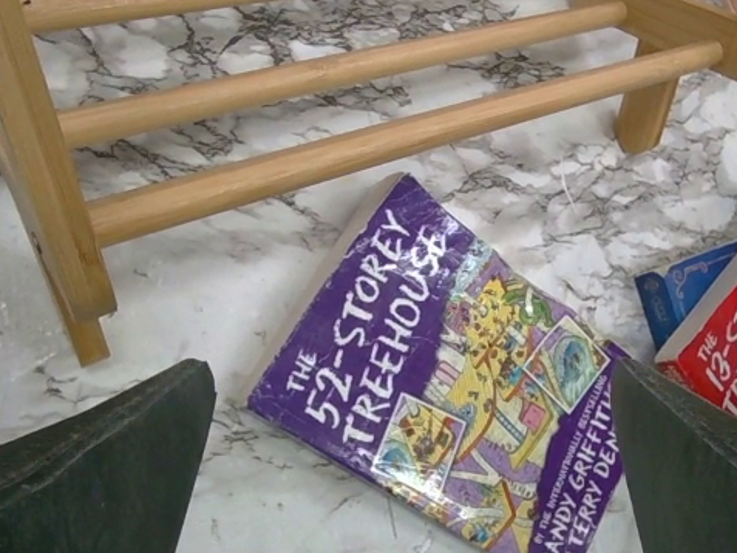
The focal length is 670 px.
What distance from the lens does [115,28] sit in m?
0.317

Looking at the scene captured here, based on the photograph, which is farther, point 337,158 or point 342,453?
point 342,453

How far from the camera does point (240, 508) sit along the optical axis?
302mm

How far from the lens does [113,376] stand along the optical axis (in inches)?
11.51

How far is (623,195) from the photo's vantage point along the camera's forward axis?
0.424 m

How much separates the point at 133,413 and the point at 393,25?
0.313m

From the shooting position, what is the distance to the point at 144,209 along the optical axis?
0.216m

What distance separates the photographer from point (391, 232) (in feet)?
1.045

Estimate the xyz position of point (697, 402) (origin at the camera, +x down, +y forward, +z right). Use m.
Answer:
(0.021, 0.108, 0.056)

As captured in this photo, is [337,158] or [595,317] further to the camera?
[595,317]

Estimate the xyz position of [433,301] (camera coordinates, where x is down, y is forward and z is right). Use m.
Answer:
(0.012, 0.324, 0.032)

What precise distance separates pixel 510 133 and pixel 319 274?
0.154 metres

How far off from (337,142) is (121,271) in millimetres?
119

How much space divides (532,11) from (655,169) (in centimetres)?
13.4

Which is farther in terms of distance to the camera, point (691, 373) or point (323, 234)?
point (691, 373)

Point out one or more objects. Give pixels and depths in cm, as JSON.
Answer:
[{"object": "blue book", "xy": [674, 297], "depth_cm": 39.4}, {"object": "wooden shelf", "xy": [322, 73], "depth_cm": 30.4}]

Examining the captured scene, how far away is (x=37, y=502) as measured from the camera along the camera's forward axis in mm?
88

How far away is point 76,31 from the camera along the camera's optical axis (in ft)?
1.016
